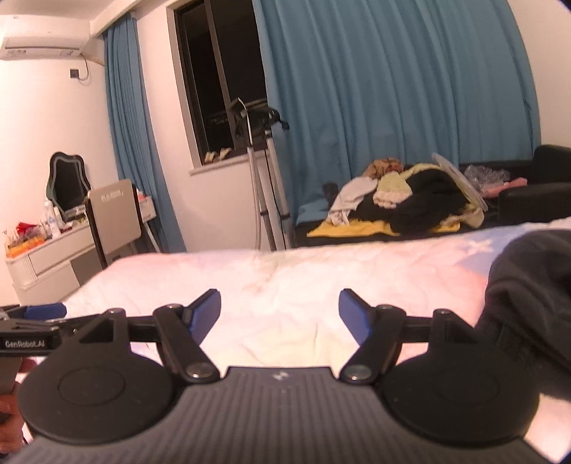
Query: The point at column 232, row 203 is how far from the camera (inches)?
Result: I'd say 70.2in.
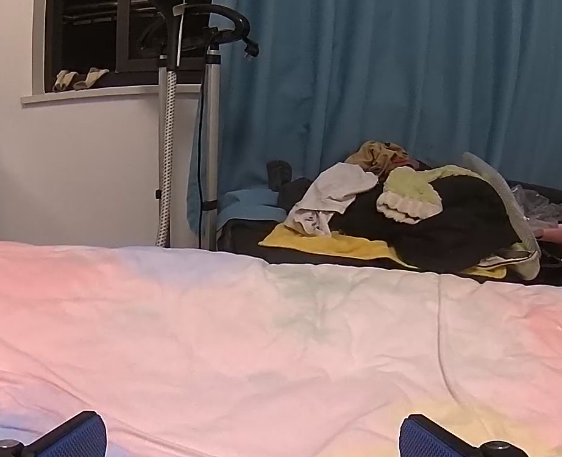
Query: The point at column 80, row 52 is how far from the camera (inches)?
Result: I'd say 62.4in.
